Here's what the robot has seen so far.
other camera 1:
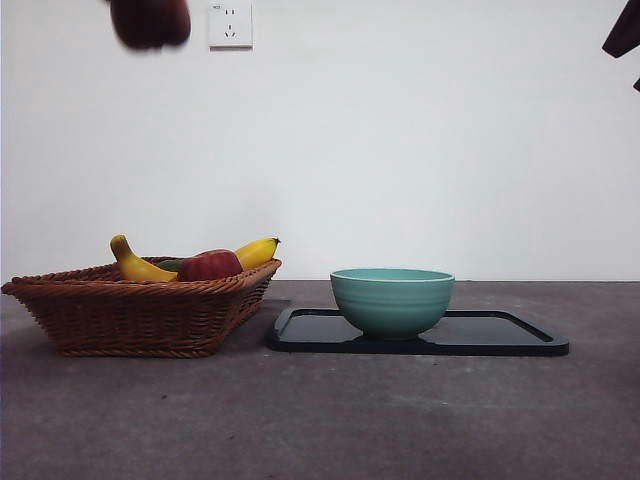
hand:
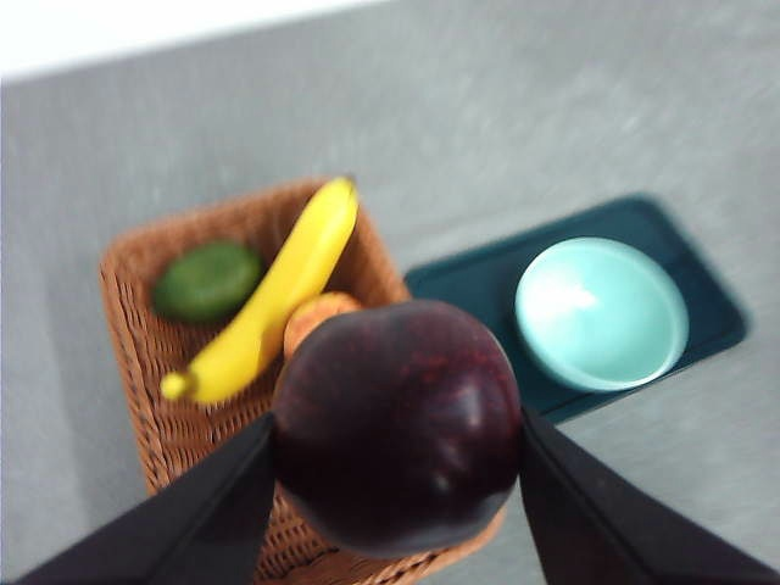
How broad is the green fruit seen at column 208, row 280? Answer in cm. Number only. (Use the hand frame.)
5.8
